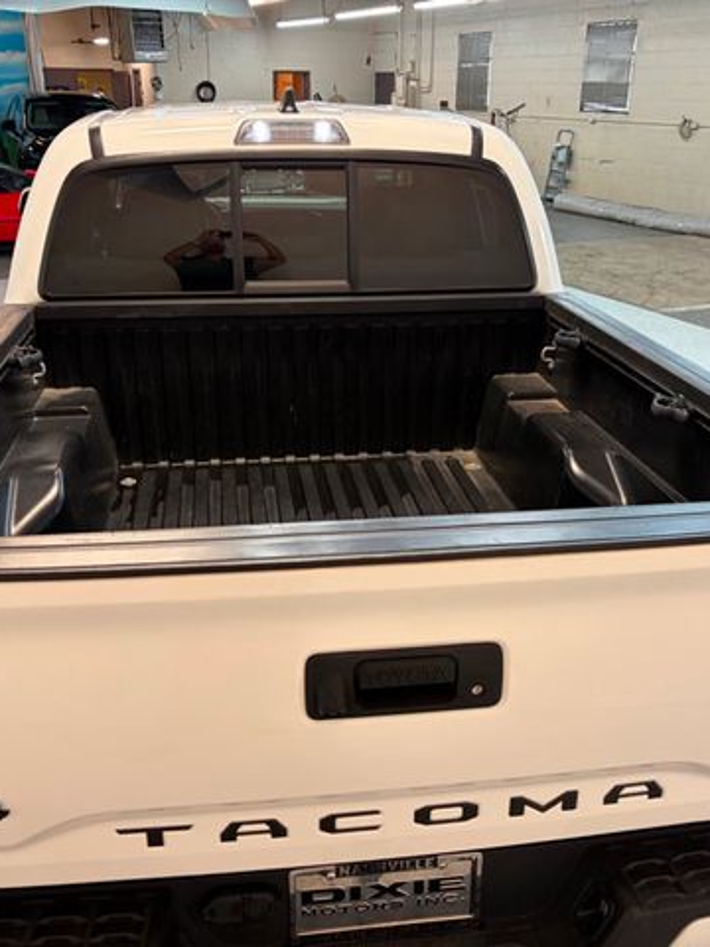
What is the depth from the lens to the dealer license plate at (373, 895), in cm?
153.3
